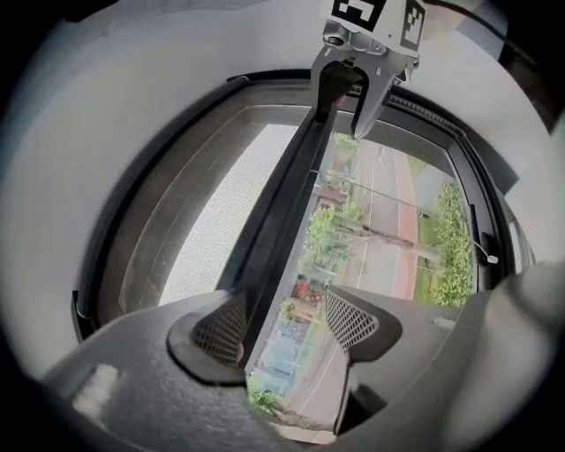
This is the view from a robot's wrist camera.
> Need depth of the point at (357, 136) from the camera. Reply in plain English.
Estimated at 13.8 cm.
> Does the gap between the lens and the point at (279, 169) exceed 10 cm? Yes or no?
yes
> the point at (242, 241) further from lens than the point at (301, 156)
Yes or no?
no
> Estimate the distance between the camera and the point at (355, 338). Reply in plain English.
It's 7.3 cm away.
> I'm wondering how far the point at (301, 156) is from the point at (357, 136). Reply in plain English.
Around 7.9 cm.
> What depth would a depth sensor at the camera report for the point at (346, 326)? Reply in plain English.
Close to 8.8 cm.
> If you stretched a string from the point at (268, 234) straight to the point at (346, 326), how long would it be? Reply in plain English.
Straight line: 10.4 cm.
